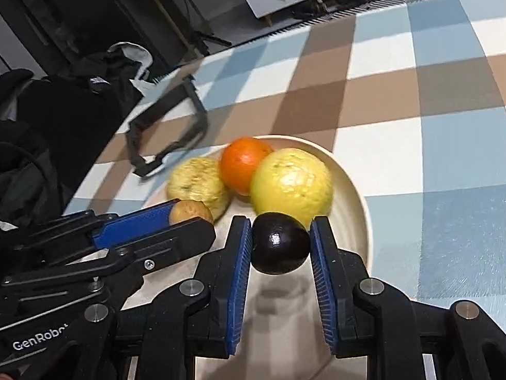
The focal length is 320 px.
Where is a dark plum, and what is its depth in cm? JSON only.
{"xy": [281, 244], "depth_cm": 11.2}
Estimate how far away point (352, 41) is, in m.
0.335
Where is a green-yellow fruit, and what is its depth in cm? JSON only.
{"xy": [293, 183], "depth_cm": 16.8}
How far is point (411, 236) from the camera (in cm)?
16.1
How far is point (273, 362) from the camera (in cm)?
14.1
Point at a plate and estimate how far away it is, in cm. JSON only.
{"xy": [355, 206], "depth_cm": 16.6}
